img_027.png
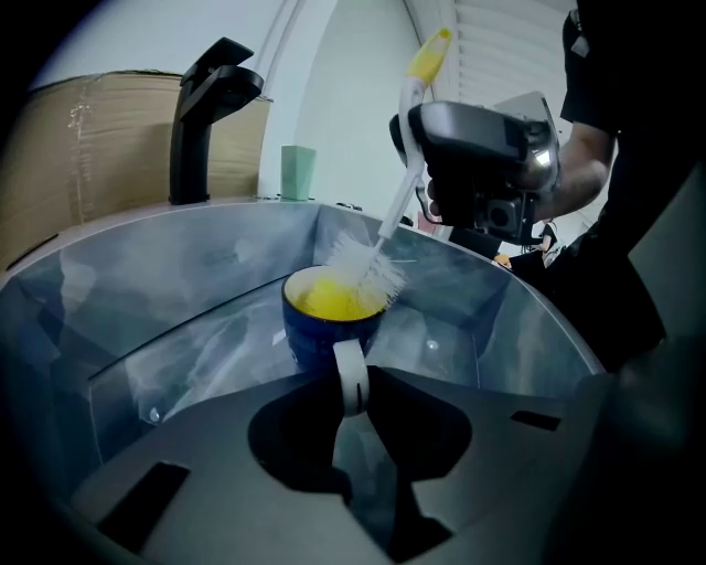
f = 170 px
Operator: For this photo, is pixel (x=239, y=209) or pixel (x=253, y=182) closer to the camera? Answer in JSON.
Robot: {"value": "pixel (x=239, y=209)"}
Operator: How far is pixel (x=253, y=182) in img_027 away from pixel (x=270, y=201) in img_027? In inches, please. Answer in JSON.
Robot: {"value_in": 5.7}
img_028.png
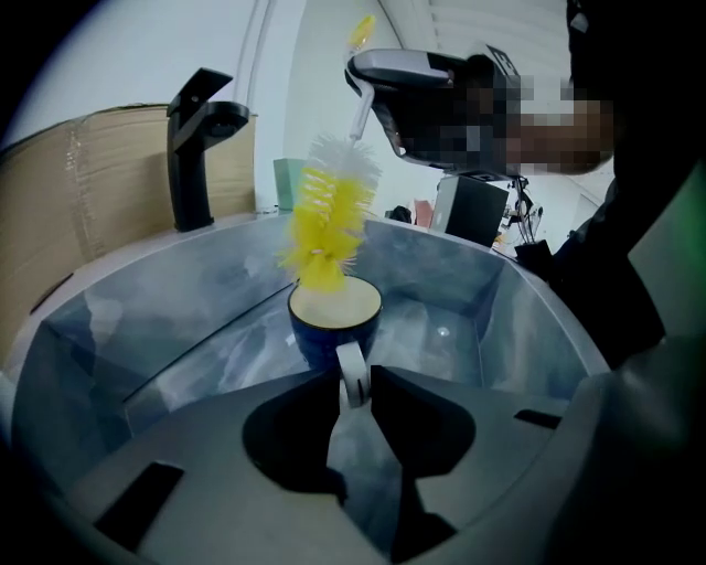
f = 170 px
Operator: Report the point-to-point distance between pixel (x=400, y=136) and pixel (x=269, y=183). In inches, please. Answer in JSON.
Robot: {"value_in": 13.2}
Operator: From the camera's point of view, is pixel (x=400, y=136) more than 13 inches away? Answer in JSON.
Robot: {"value": false}
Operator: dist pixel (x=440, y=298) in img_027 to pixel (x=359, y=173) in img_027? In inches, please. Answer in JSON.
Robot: {"value_in": 43.2}
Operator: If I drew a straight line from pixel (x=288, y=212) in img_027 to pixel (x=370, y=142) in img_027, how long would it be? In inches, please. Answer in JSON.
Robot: {"value_in": 44.4}
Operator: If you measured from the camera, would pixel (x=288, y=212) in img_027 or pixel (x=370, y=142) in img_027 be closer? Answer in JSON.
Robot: {"value": "pixel (x=288, y=212) in img_027"}
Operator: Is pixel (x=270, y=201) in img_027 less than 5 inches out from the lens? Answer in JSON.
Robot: {"value": false}
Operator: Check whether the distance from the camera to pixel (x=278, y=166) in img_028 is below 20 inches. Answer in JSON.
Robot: {"value": true}
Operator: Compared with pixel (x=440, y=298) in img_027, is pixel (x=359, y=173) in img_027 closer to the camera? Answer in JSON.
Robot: {"value": false}
